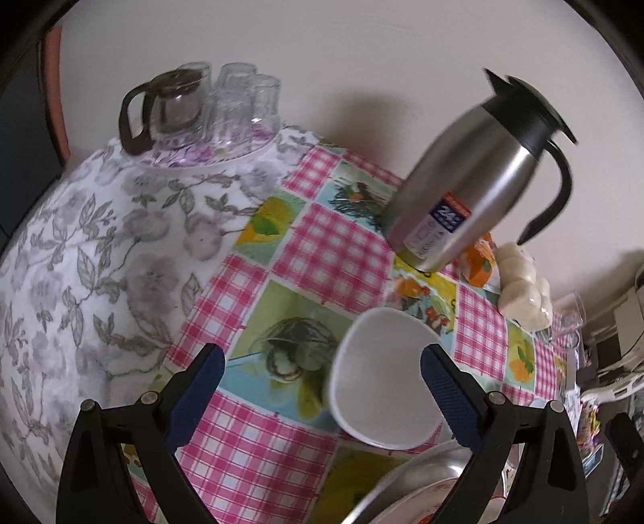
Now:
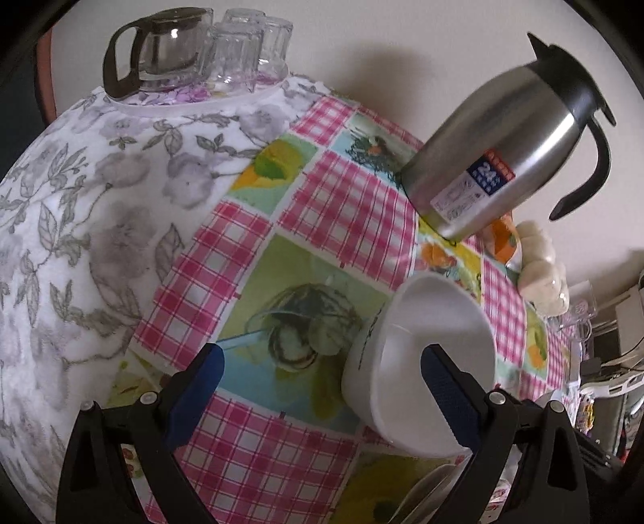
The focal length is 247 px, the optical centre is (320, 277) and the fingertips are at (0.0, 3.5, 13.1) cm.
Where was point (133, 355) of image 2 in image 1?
[166, 369]
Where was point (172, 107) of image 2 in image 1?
[183, 169]
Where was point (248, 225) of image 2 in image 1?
[250, 273]
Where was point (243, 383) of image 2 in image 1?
[247, 390]
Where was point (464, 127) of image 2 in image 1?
[429, 171]
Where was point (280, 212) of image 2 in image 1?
[274, 262]
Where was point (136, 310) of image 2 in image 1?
[167, 337]
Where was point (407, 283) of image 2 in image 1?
[361, 317]
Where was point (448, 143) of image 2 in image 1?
[416, 187]
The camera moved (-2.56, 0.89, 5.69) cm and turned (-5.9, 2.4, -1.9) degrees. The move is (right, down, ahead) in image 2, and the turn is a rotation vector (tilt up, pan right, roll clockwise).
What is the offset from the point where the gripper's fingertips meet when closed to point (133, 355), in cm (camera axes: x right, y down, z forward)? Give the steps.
Same point in image 1: (166, 369)
Lens distortion: too large to triangulate
Depth by eye ≈ 11.7 cm
Right of the camera ≈ -11.8 cm
Down from the camera ≈ 4.9 cm
Offset = (right, down, depth) − fingertips = (-11.8, 4.9, 11.7) − (0.0, 3.5, 13.1) = (-11.8, 1.4, -1.4) cm
If I closed now, would that point be between the fingertips? no
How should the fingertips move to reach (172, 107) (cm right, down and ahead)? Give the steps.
Same point in image 1: (183, 169)
Lens distortion: too large to triangulate
Depth by eye ≈ 17.9 cm
Right of the camera ≈ -15.6 cm
Down from the camera ≈ -17.8 cm
Offset = (right, down, depth) − fingertips = (-15.6, -17.8, 17.9) − (0.0, 3.5, 13.1) = (-15.6, -21.3, 4.8) cm
If I closed now, would that point be between the fingertips? no
